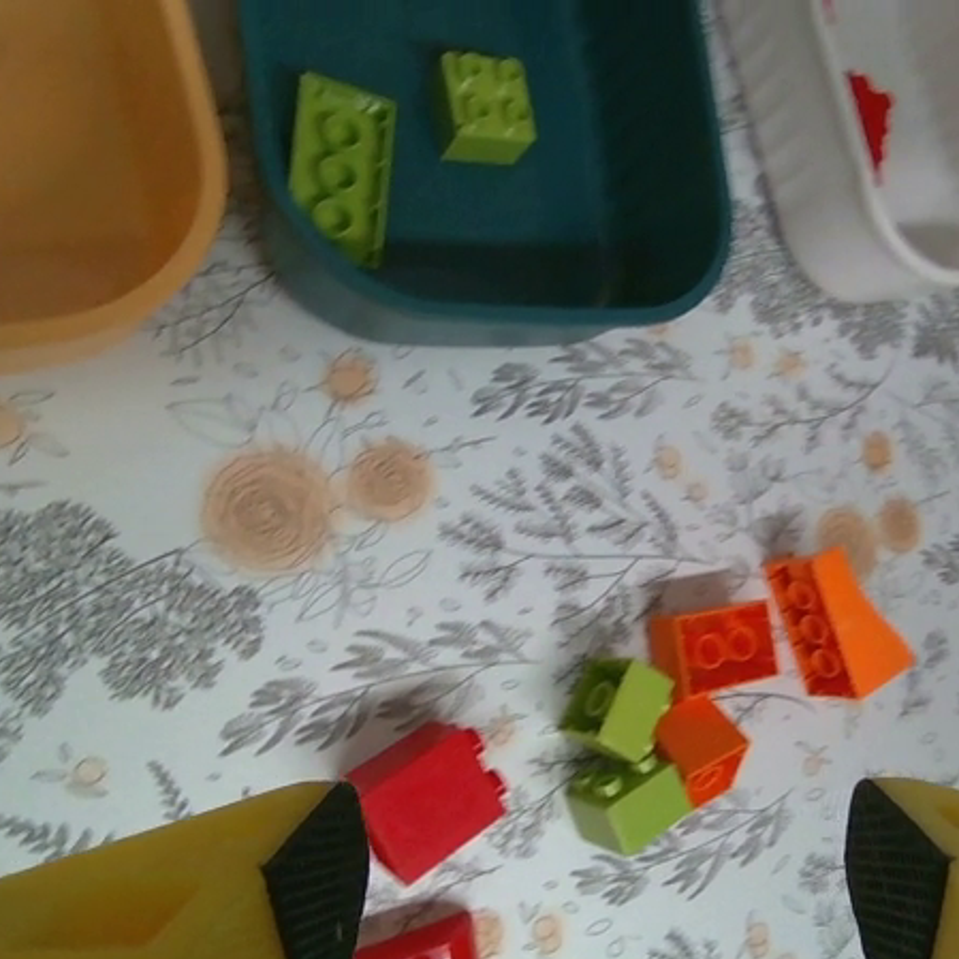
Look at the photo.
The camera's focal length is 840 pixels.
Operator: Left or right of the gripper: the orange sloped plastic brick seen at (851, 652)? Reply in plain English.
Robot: The side of the gripper that the orange sloped plastic brick seen at (851, 652) is on is the right.
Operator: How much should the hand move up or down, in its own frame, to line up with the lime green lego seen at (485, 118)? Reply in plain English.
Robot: For the arm to point straight at the lime green lego seen at (485, 118), its up/down shift in the gripper's own frame is 70 mm up.
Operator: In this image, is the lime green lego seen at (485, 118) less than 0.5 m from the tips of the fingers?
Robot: yep
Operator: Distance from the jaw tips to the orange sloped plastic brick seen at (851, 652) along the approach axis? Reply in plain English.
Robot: Measured along the approach axis, the fingertips are short of the orange sloped plastic brick seen at (851, 652) by 218 mm.
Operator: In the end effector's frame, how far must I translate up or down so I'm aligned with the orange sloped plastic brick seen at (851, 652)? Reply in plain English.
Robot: The up/down move of the end effector in its own frame that lines it up with the orange sloped plastic brick seen at (851, 652) is 132 mm down.
